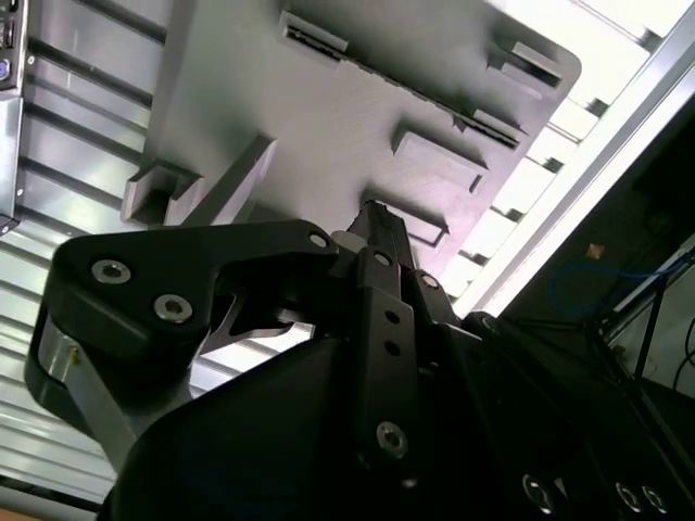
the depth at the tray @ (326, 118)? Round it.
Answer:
Roughly 26 centimetres from the viewpoint.
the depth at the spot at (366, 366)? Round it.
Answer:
Roughly 8 centimetres from the viewpoint.
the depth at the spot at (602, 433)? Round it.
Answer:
Roughly 10 centimetres from the viewpoint.
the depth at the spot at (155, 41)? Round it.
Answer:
Roughly 24 centimetres from the viewpoint.
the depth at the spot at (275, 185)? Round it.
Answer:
Roughly 28 centimetres from the viewpoint.
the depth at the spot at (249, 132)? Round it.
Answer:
Roughly 26 centimetres from the viewpoint.
